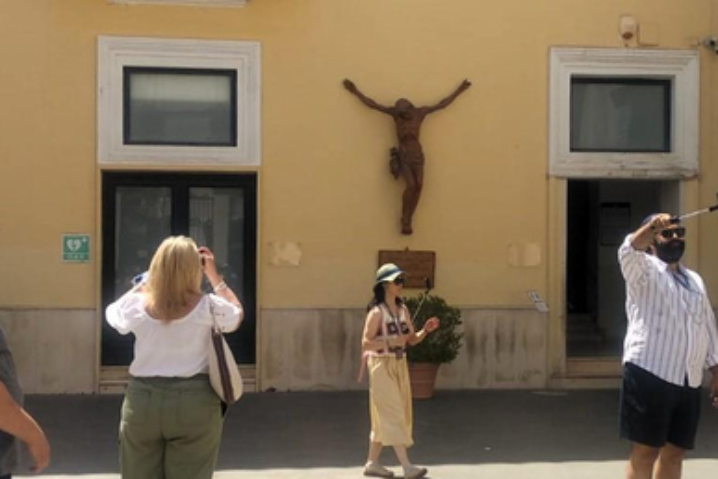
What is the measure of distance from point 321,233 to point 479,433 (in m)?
3.62

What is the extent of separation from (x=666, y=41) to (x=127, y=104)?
6.34 meters

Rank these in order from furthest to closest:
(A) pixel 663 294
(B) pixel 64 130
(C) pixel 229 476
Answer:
(B) pixel 64 130, (C) pixel 229 476, (A) pixel 663 294

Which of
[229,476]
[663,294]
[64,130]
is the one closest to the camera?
[663,294]

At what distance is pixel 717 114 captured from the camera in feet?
47.0

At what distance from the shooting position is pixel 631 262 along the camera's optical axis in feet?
20.4

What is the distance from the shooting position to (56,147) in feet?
43.8

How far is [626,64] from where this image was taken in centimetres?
1422

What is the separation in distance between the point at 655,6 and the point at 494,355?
454 centimetres

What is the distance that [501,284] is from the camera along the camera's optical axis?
45.9ft

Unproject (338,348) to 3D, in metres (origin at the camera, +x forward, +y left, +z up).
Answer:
(13.71, 0.23, -1.22)

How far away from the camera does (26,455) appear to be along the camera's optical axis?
4.21m

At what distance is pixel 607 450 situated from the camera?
33.0 ft

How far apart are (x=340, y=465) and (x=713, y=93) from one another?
24.3 feet

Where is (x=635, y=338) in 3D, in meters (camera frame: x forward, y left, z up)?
(6.48, -1.48, -0.53)

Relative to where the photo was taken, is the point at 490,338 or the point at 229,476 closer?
the point at 229,476

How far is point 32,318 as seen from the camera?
13302 mm

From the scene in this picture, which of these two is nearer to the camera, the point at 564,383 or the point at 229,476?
the point at 229,476

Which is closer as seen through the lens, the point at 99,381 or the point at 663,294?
the point at 663,294

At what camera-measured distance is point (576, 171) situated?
14115 millimetres

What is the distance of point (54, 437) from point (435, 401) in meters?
4.08

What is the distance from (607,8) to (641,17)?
423 mm

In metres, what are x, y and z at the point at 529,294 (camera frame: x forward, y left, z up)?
(13.39, -1.88, -0.60)
